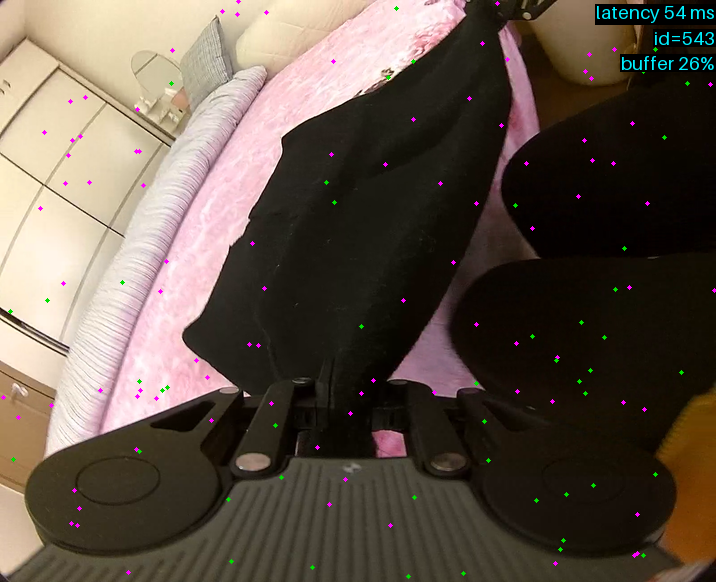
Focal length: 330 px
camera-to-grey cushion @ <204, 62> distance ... 118.8 centimeters
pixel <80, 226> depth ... 166.3 centimeters
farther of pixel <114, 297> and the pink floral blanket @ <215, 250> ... pixel <114, 297>
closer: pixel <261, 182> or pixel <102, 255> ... pixel <261, 182>
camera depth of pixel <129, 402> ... 61.3 centimeters
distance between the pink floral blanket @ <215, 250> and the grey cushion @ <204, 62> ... 121.5 centimeters
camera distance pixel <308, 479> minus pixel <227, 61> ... -114.5 centimeters
